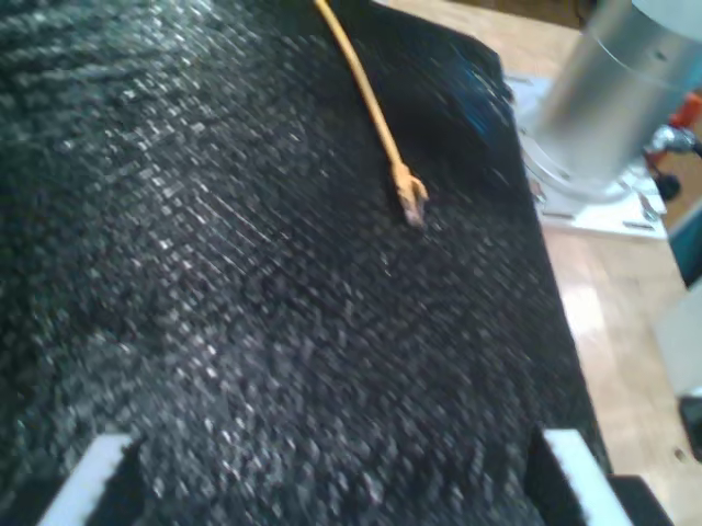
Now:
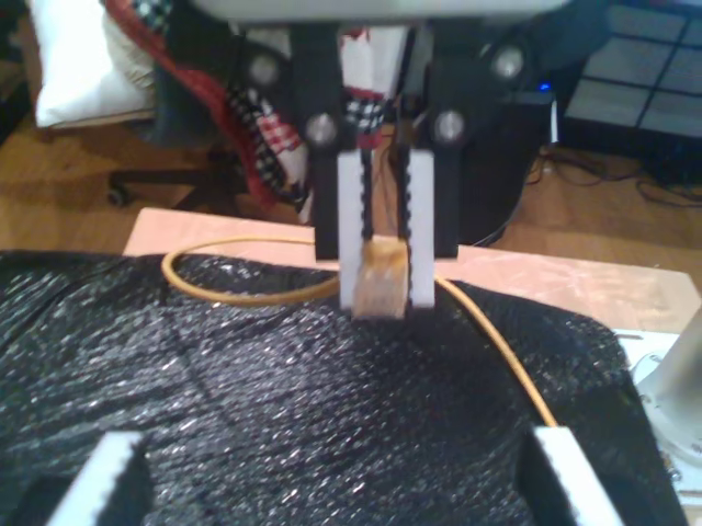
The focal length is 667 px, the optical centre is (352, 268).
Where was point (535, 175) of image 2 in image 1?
out of view
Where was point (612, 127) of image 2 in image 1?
out of view
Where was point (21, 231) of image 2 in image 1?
out of view
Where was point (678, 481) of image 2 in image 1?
[543, 204]
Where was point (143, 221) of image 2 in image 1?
out of view
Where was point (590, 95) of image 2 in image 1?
out of view
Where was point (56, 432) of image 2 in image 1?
out of view
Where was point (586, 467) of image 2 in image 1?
on the gripper
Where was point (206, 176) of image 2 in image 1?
out of view
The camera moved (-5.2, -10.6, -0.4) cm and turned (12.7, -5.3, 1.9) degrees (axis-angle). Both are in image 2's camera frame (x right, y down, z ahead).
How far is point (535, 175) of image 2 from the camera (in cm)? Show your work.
In image 1: out of view, so can't triangulate
Depth by eye ≈ 234.1 cm
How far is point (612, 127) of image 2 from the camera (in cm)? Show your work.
In image 1: out of view, so can't triangulate
Depth by eye ≈ 241.5 cm
